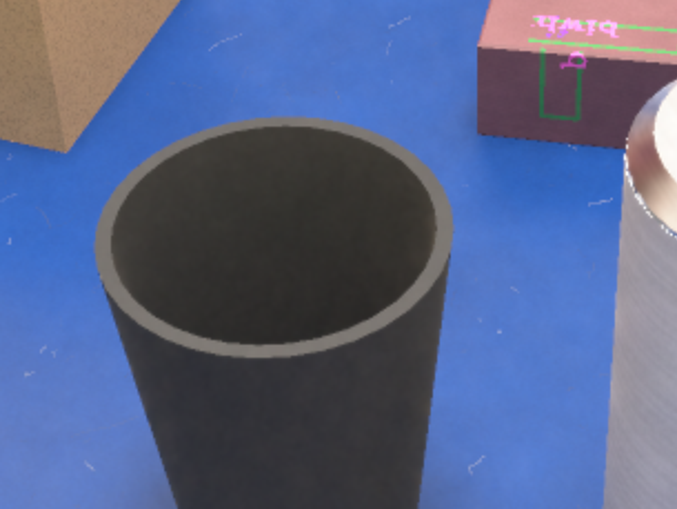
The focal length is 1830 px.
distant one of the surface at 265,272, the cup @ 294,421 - The surface at 265,272.
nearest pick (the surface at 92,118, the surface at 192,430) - The surface at 192,430.
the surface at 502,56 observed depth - 19 inches.
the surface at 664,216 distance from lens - 11 inches.
